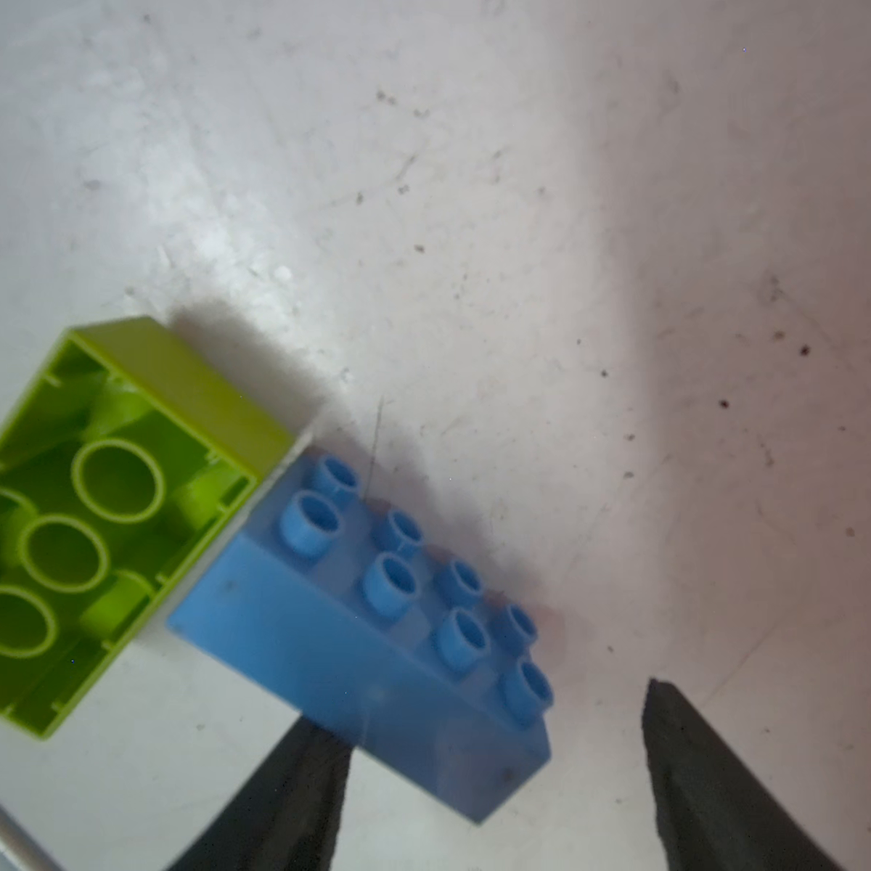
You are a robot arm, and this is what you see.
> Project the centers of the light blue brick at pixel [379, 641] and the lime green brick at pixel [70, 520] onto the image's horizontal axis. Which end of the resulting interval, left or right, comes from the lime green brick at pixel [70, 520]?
Left
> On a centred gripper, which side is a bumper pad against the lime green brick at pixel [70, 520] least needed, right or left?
Right
